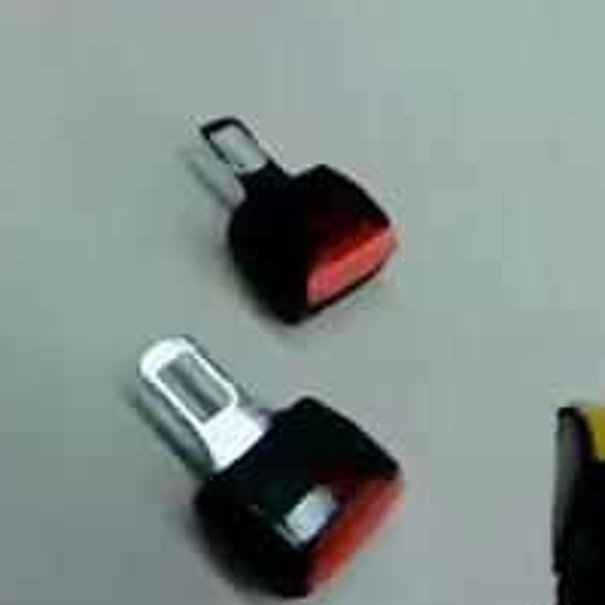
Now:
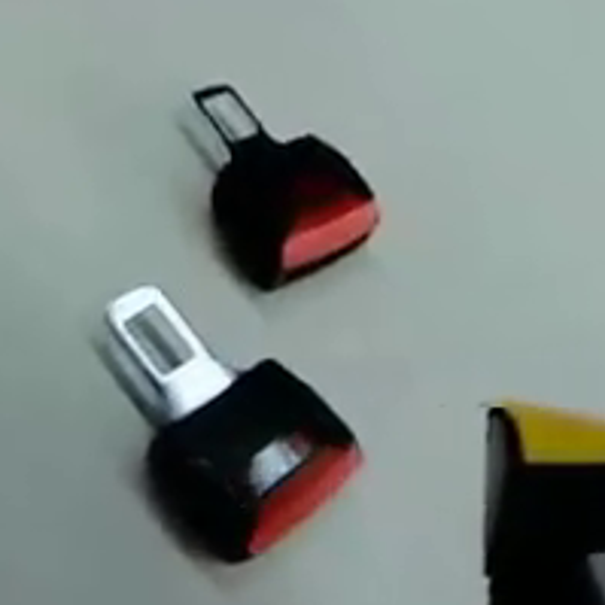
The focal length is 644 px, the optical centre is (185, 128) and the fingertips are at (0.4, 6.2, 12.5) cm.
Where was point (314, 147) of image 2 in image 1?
[327, 177]
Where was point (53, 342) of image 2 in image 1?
[80, 392]
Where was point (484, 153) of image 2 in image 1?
[485, 167]
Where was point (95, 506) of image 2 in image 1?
[144, 555]
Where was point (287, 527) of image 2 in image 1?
[340, 560]
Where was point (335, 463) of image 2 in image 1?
[381, 493]
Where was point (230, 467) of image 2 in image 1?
[279, 509]
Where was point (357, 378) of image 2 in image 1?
[389, 405]
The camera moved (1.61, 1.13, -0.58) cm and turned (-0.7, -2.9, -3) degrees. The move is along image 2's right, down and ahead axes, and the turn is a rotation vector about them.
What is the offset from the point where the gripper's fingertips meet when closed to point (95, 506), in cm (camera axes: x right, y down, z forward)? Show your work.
In image 1: (144, 555)
Lens distortion: large, but it has little effect on this depth
Corrected for the turn = (144, 555) rotated by (0.7, 2.9, 3) degrees = (155, 541)
Disparity in x = 155 - 95 = 60 px
Pixels from centre = 155 - 185 = -30 px
Depth = (focal length · move right - pixels from centre · move ahead) / disparity = (644 · 1.61 - (-30) · (-0.58)) / 60 = (1036.84 - 17.4) / 60 = 1019.44 / 60 = 17.0 cm
Right of the camera ≈ -2.7 cm
Down from the camera ≈ 11.5 cm
Offset = (right, down, depth) - fingertips = (-2.7, 11.5, 17.0) - (0.4, 6.2, 12.5) = (-3.1, 5.3, 4.5) cm
Would the fingertips close on that exact spot? no
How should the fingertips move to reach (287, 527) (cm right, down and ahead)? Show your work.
In image 1: (340, 560)
Lens distortion: too large to triangulate
Estimated depth ≈ 15.6 cm
Right of the camera ≈ 2.9 cm
Down from the camera ≈ 11.3 cm
Offset = (right, down, depth) - fingertips = (2.9, 11.3, 15.6) - (0.4, 6.2, 12.5) = (2.5, 5.1, 3.1) cm
Would the fingertips close on that exact spot? no
